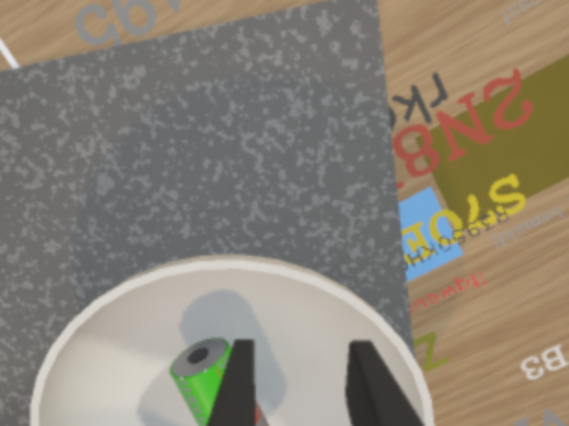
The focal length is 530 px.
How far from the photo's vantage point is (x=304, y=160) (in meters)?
0.204

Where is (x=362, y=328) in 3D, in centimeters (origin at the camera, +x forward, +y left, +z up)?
(20.2, -2.9, -4.4)

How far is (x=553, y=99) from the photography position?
0.205m

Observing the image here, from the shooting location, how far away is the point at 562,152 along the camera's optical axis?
211 mm

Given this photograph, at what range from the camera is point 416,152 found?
207 millimetres

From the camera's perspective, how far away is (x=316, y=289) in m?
0.197

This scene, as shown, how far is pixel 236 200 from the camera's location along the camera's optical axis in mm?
207

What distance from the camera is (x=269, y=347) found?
22.2 centimetres

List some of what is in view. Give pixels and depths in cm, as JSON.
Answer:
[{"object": "battery", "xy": [202, 384], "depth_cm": 19.6}]

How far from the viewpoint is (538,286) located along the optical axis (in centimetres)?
22.6
